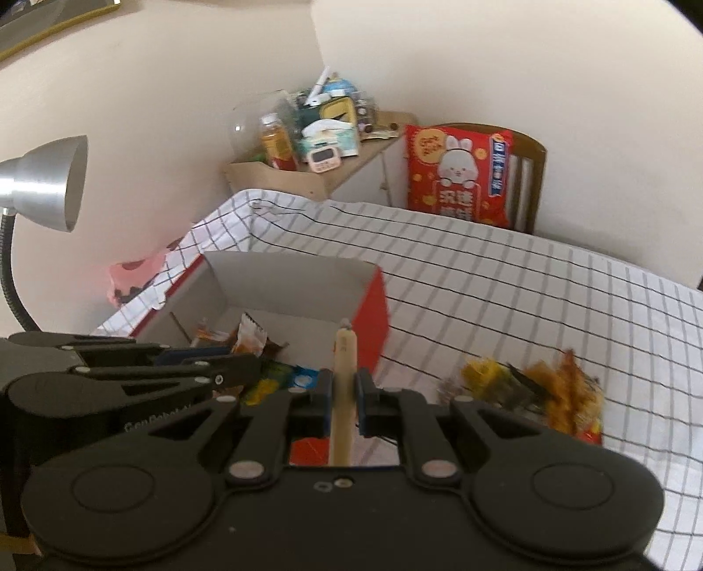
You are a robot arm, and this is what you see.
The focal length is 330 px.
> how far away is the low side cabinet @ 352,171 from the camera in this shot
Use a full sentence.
The camera sees the low side cabinet @ 352,171 at a depth of 78.4 centimeters.
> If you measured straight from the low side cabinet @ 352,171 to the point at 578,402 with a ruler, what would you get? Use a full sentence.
The distance of the low side cabinet @ 352,171 from the point at 578,402 is about 71.8 centimeters.
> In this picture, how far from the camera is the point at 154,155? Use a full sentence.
Measured from the camera, the point at 154,155 is 65.0 centimeters away.
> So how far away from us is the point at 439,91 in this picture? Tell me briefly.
The depth of the point at 439,91 is 92.6 centimeters.
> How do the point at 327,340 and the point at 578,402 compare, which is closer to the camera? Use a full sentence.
Between the point at 327,340 and the point at 578,402, the one more in the foreground is the point at 578,402.
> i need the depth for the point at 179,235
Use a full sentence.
In this image, the depth of the point at 179,235 is roughly 78.0 centimeters.
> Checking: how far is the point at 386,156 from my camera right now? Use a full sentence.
From the lens, the point at 386,156 is about 91.5 centimeters away.
